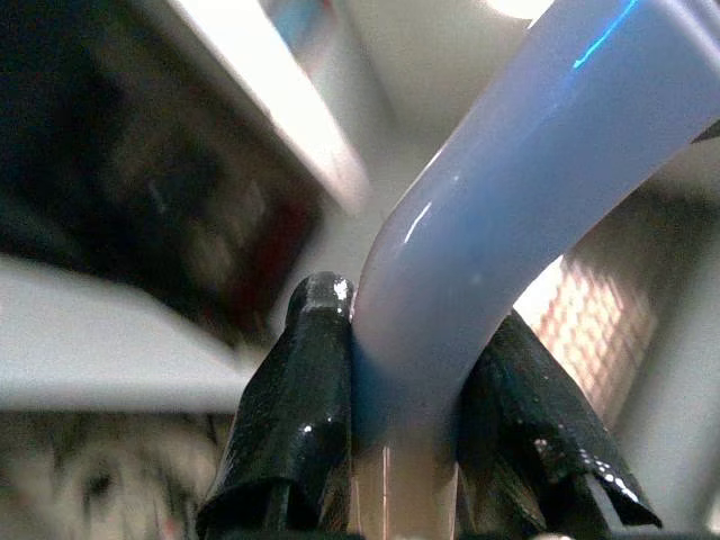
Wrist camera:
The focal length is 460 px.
Estimate how far the point at (379, 406) lies from the pale blue-white curved plastic handle located at (506, 215) in the physical scene. In mm, please. Digits only. 34
Give the depth of the pale blue-white curved plastic handle located at (506, 215) relative to the camera. In mm, please. Digits only. 60
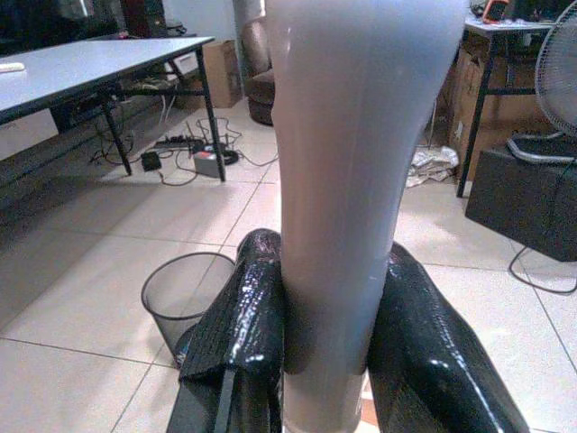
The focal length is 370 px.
Estimate how far the point at (9, 82) lies from the point at (548, 40) in the physical scene. In mm, please. Digits only. 1452
Give the depth of the point at (508, 247) relative to the camera. In mm, please. Digits only. 1271
